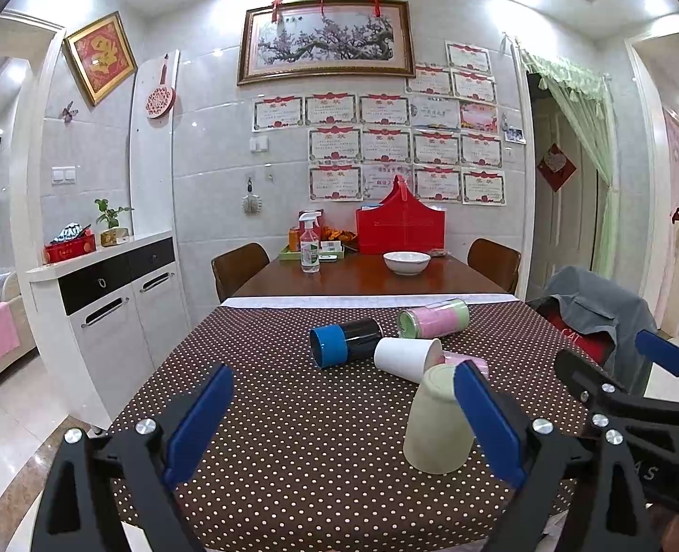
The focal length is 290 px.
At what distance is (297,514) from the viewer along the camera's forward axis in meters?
0.203

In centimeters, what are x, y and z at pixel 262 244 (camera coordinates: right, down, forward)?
(-42.2, -17.6, 156.2)

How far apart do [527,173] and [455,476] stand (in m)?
1.728

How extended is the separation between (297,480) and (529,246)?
5.874 ft

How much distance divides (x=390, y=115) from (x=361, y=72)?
0.962ft

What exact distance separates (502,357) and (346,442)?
32.5 cm

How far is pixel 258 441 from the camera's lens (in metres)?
0.300

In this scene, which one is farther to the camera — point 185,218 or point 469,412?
point 185,218

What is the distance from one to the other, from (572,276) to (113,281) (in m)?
1.802

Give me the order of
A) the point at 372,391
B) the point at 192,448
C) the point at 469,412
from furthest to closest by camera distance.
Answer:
the point at 372,391 → the point at 469,412 → the point at 192,448

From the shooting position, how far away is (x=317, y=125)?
138.1cm

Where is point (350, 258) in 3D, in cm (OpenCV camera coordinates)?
(5.0, -7.9, 127.4)

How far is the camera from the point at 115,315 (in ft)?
3.316

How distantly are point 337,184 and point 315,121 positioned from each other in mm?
367

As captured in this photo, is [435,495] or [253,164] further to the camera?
[253,164]

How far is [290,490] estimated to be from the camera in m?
0.231

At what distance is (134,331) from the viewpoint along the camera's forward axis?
114.1cm

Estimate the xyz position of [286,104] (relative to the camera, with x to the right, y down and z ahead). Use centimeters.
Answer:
(-28.7, -92.4, 135.0)

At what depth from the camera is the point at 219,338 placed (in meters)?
0.557

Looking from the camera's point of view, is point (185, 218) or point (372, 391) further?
point (185, 218)

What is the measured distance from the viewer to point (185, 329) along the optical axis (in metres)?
1.626

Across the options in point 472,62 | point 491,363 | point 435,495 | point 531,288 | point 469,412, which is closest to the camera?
point 469,412

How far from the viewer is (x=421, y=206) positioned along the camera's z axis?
50.33 inches
